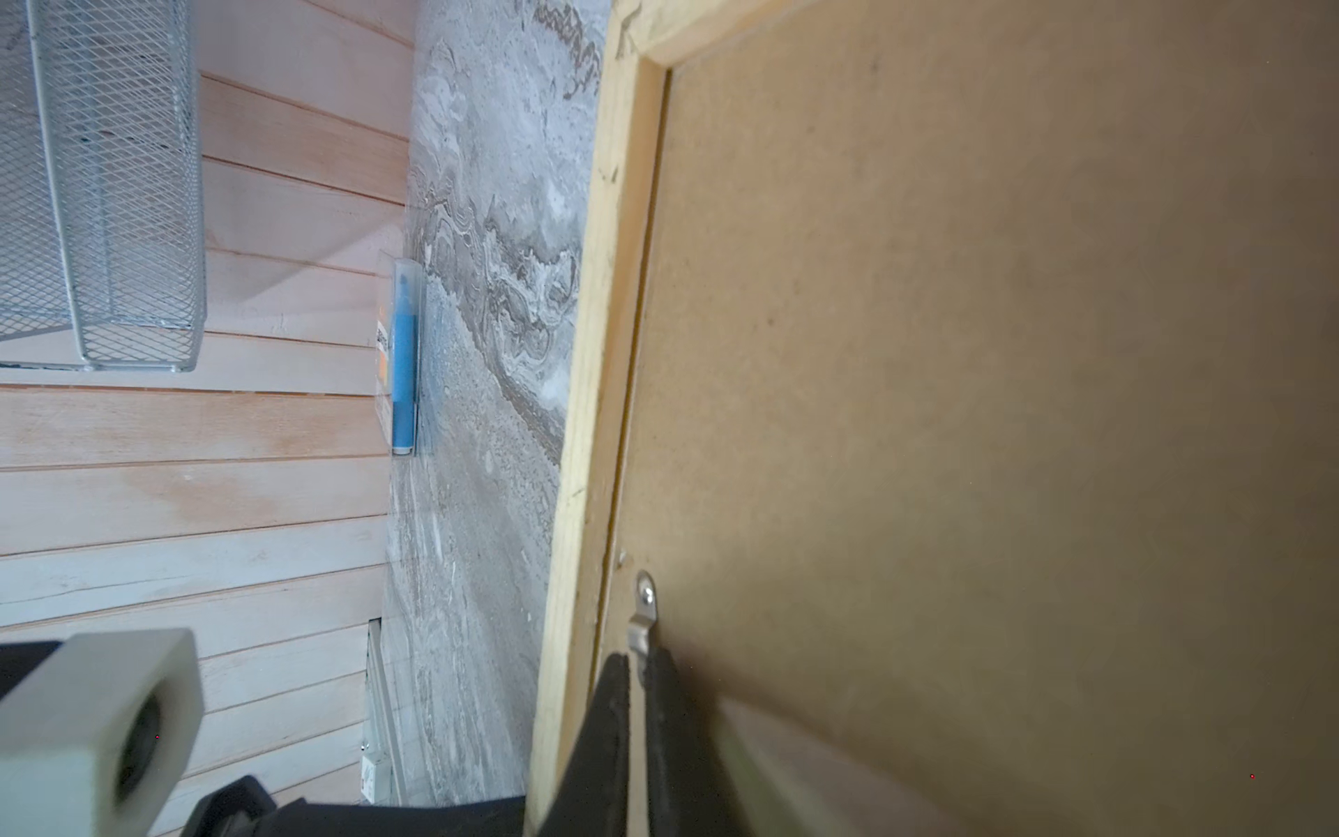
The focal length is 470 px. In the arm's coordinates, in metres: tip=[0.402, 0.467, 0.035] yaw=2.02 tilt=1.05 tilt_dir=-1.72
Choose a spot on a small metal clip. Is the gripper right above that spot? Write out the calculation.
Small metal clip: at (644, 620)
Spot straight below the gripper: (682, 659)
Error right in the image ≈ -0.008 m
Error up in the image ≈ 0.006 m
Image right, in the arm's axes = (cos(yaw), sin(yaw)) = (cos(2.02), sin(2.02)) = (-0.434, 0.901)
Image up, in the arm's axes = (-sin(yaw), cos(yaw)) = (-0.901, -0.434)
Move = error right * image right + error up * image up = -0.008 * (-0.434, 0.901) + 0.006 * (-0.901, -0.434) = (-0.002, -0.010) m
Target = tip + move = (0.402, 0.467) + (-0.002, -0.010) = (0.400, 0.457) m
Distance to move = sqrt((-0.002)^2 + (-0.010)^2) = 0.010 m
Lined up (within 0.02 m)? 0.010 < 0.02, so yes
